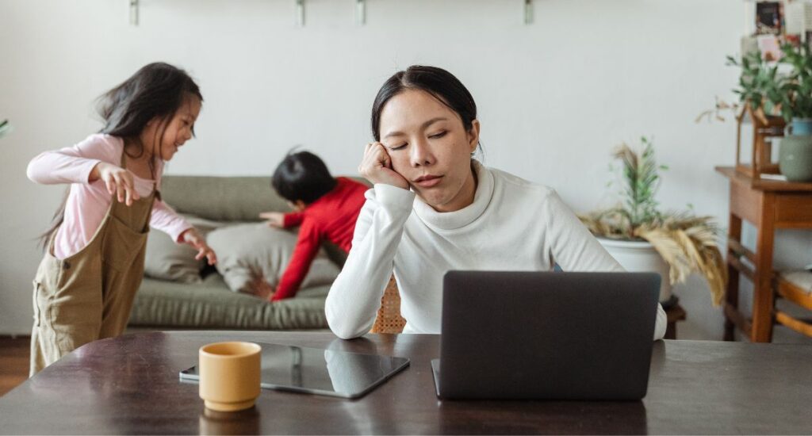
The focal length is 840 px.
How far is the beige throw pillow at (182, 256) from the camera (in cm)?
310.7
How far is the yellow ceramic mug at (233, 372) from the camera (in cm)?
101.8
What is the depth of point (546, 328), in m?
1.027
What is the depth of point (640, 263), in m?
3.039
